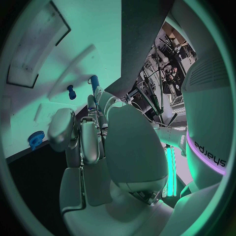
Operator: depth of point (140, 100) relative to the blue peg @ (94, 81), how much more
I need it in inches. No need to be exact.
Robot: around 50 inches
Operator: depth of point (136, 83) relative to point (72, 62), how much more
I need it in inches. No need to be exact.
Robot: around 20 inches
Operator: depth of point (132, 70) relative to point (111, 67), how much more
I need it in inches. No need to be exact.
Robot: around 4 inches
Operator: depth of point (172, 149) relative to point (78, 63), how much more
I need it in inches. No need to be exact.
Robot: around 16 inches
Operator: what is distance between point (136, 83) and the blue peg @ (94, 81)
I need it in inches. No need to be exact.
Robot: around 21 inches
